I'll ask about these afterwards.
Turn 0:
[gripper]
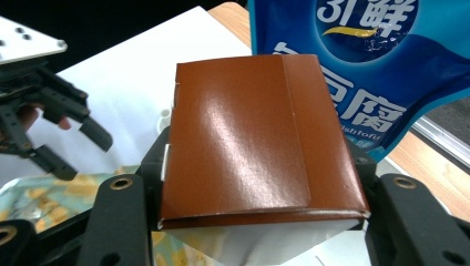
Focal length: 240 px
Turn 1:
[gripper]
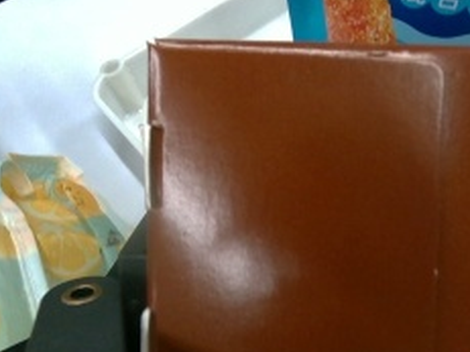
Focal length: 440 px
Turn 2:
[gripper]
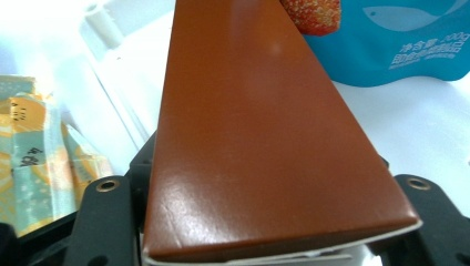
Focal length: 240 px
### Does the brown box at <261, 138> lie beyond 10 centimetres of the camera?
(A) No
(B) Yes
(A) No

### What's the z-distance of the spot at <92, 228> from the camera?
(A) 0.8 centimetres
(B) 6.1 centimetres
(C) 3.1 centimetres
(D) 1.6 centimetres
(B) 6.1 centimetres

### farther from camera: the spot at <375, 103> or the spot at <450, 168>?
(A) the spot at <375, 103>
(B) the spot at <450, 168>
(A) the spot at <375, 103>

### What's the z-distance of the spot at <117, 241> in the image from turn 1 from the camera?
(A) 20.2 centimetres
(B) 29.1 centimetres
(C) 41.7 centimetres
(A) 20.2 centimetres

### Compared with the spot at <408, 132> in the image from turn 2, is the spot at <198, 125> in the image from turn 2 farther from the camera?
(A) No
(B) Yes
(A) No

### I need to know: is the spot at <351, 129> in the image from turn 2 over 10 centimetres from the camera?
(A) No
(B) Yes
(A) No

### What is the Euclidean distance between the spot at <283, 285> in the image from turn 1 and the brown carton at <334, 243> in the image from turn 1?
1.0 centimetres

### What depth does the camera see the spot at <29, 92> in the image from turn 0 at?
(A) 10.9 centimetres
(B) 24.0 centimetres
(B) 24.0 centimetres

